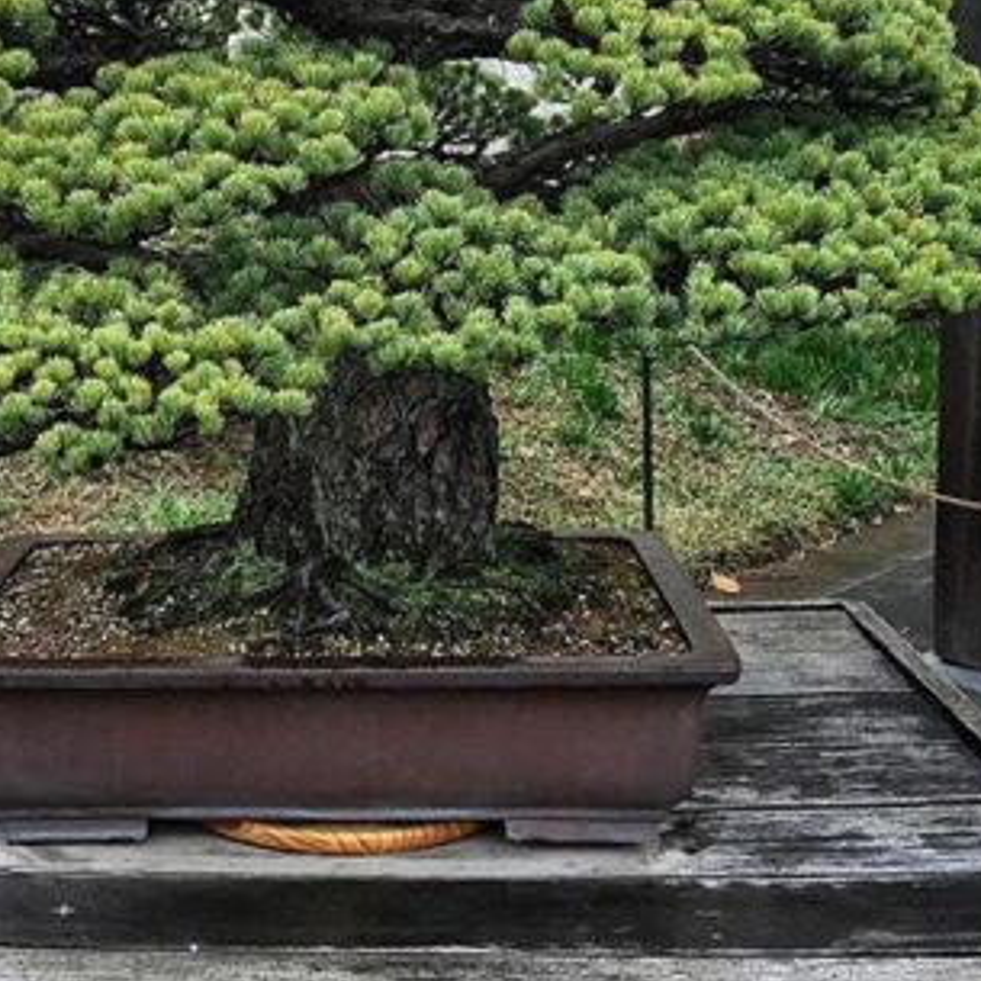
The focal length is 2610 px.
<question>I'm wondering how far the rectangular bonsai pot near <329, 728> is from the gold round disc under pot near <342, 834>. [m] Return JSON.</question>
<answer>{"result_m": 0.11}</answer>
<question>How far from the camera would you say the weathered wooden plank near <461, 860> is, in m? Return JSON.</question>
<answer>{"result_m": 2.37}</answer>
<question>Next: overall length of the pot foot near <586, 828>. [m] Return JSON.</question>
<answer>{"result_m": 0.14}</answer>
